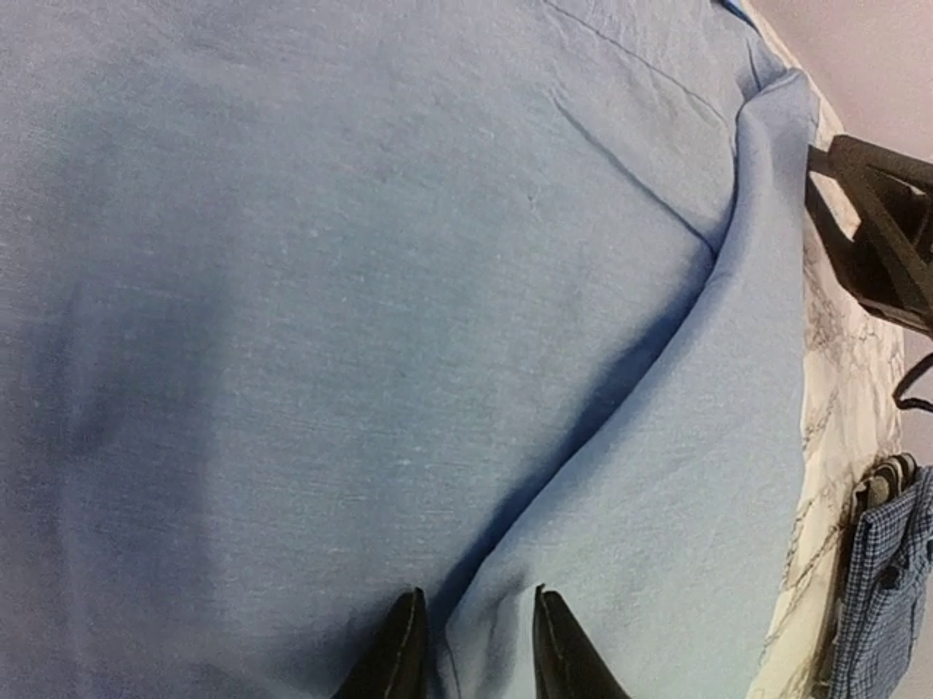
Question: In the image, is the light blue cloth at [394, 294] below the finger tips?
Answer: No.

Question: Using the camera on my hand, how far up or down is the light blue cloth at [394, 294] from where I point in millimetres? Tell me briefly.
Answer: Around 59 mm up, I think.

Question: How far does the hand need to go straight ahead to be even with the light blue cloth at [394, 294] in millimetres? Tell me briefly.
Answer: 30 mm in the pointing direction.

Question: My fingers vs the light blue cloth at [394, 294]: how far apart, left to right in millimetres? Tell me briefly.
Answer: About 17 mm left.

